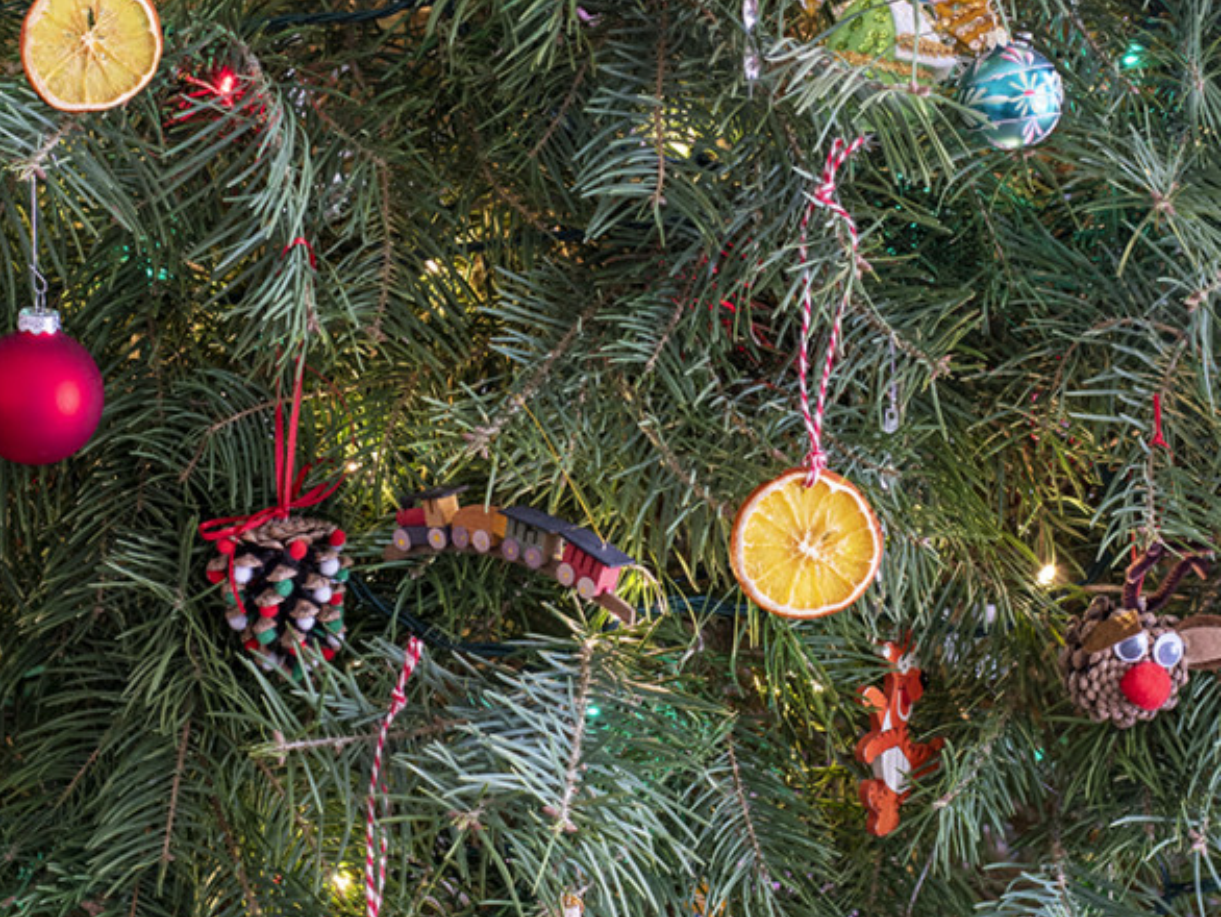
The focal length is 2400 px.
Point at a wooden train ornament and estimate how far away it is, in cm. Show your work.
Pixel: (517, 544)
Endpoints: (401, 507), (634, 569)
Size in the image = √((634 − 401)² + (569 − 507)²) = 241 px
Actual size ≈ 11.1 cm
Depth = focal length × actual size / size in the image = 2400 × 11.1 / 241 = 110.5 cm
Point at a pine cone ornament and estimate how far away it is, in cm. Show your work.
Pixel: (286, 588)
Endpoints: (280, 517), (294, 678)
Size in the image = √((294 − 280)² + (678 − 517)²) = 162 px
Actual size ≈ 7.3 cm
Depth = focal length × actual size / size in the image = 2400 × 7.3 / 162 = 108.1 cm
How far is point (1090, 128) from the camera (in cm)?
106.4
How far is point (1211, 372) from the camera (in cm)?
106.5
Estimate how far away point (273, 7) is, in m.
1.154
